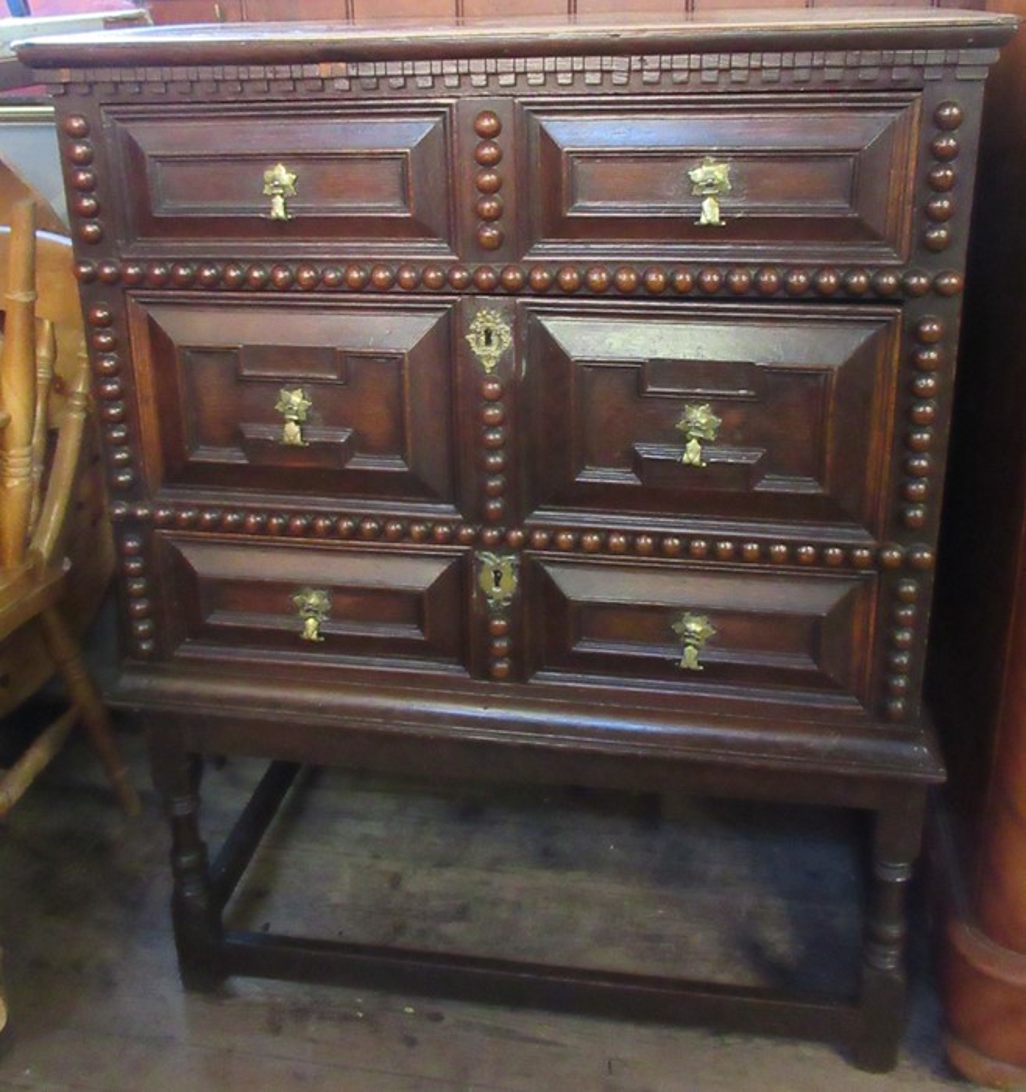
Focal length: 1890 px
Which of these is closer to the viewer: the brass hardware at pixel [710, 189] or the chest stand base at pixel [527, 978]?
Should be the brass hardware.
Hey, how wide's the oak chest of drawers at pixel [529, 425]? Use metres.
I'd estimate 1.10 metres.
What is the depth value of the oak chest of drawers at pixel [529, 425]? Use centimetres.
Roughly 191 centimetres from the viewpoint.
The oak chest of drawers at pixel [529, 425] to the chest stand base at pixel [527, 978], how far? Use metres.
Close to 0.66 metres.
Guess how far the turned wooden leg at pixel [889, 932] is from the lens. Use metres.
2.05 metres or so.
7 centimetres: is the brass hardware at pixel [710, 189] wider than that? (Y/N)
N
